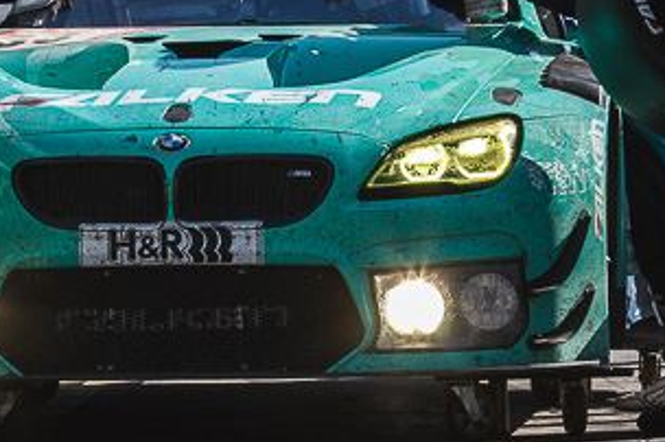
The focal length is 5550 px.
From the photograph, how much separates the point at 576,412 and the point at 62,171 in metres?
2.15

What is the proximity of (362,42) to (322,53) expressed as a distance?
23 centimetres

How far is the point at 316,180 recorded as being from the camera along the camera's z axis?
13682 millimetres

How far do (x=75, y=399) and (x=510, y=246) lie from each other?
390 cm

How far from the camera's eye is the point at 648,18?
14.8 m

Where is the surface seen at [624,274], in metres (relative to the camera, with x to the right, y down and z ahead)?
(0.76, 0.14, 14.46)

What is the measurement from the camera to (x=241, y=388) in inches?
699

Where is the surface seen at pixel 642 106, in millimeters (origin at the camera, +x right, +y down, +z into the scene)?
(830, -308, 14901)

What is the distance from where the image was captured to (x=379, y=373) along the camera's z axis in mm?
13612

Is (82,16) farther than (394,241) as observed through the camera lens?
Yes

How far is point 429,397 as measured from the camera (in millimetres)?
17002

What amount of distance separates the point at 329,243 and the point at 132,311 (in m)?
0.53

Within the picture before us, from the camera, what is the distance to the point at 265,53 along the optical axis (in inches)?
595

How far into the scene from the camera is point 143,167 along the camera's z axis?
13.7m

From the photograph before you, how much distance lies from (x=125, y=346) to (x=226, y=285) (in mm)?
292

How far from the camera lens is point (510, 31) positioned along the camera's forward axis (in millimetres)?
15712

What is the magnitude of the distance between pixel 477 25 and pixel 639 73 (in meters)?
1.15

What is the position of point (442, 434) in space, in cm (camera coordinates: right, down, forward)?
(31, 59, 1537)

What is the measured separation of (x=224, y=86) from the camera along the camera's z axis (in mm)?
14385

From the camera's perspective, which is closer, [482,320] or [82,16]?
[482,320]
